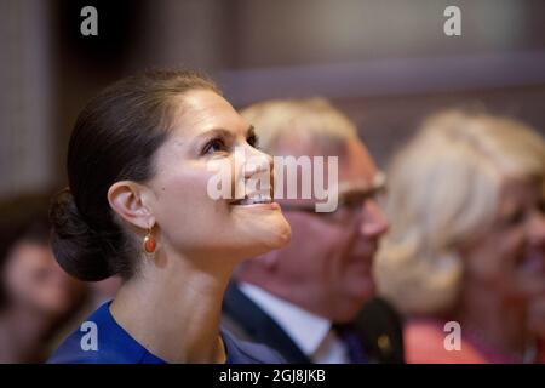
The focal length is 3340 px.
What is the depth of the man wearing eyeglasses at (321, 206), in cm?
386.7
